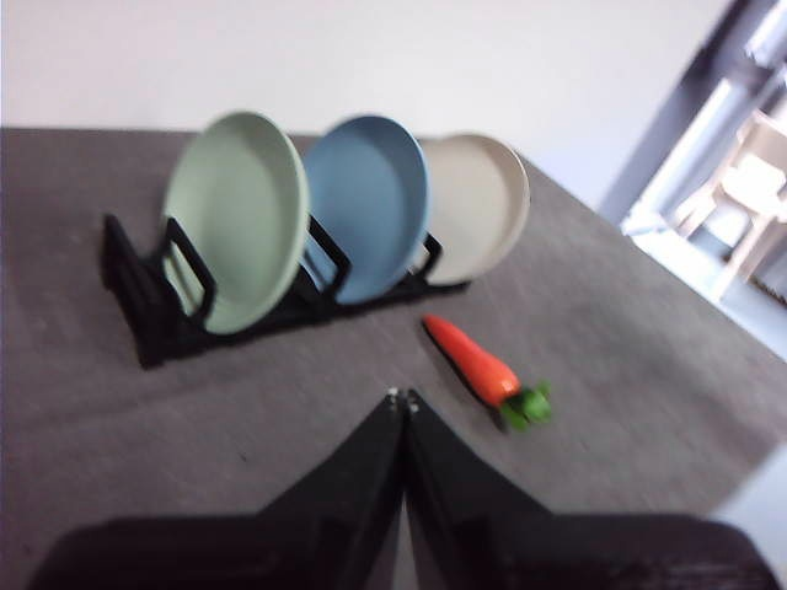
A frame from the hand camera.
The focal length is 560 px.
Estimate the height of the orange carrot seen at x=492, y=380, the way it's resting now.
Roughly 4.5 centimetres

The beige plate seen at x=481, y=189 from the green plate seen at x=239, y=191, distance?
Roughly 30.6 centimetres

